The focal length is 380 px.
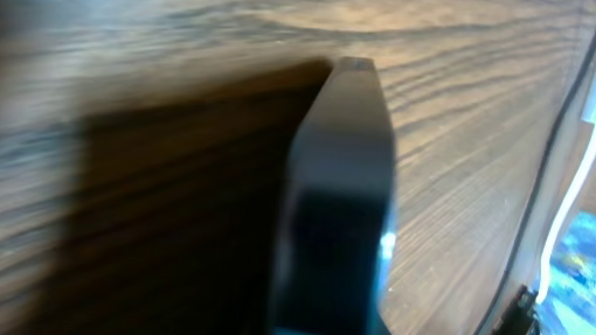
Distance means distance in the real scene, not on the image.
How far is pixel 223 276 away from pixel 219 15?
0.183 feet

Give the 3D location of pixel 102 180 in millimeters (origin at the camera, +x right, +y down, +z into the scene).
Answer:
(-31, 2, 59)

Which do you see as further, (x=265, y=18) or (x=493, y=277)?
(x=493, y=277)

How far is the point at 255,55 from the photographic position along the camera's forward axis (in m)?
0.073

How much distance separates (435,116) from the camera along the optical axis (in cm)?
14.1

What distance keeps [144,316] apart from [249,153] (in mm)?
39

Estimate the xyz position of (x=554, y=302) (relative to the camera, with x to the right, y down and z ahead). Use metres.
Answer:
(0.586, 0.310, 0.888)

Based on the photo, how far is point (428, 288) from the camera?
206 mm

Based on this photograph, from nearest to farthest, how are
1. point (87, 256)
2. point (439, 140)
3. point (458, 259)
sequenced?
point (87, 256)
point (439, 140)
point (458, 259)

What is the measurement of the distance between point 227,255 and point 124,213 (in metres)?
0.028

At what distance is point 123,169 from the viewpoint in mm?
61

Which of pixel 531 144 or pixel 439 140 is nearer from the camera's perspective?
pixel 439 140

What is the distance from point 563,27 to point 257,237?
0.242 meters

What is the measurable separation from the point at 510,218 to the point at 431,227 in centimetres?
16.1

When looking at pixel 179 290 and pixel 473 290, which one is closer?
pixel 179 290

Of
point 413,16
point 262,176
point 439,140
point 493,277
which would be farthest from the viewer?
point 493,277

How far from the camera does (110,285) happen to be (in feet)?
0.216

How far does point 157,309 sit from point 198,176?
1.13 inches

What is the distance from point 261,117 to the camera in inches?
3.11

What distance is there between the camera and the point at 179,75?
0.063 m

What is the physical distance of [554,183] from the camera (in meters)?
0.412

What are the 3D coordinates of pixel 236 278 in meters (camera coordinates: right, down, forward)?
(-0.015, 0.026, 0.090)

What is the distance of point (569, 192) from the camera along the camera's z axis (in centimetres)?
47.1
